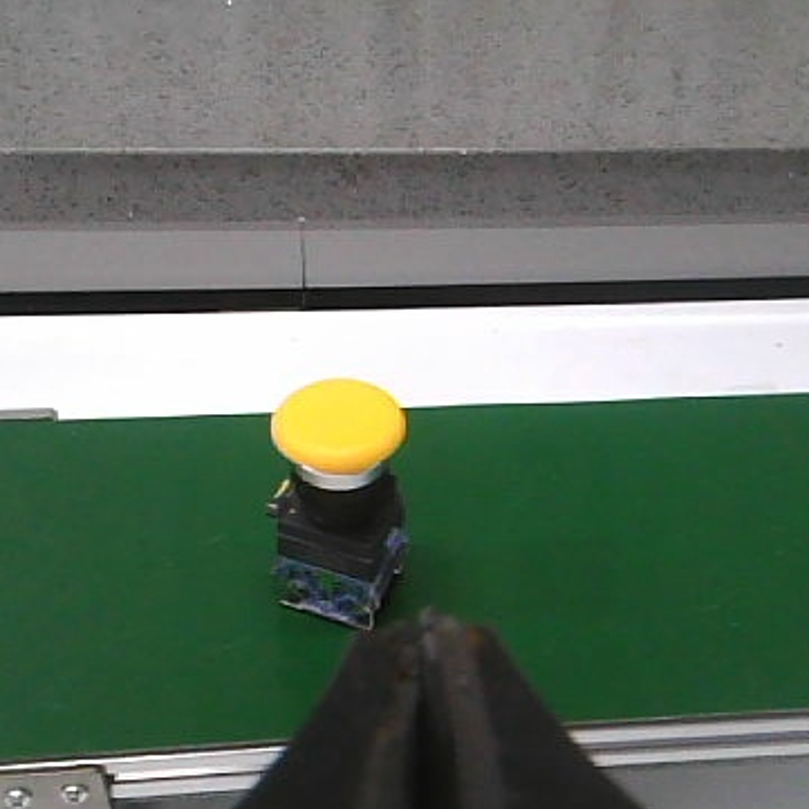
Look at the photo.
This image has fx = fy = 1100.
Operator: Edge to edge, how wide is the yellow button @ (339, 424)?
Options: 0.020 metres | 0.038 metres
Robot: 0.038 metres
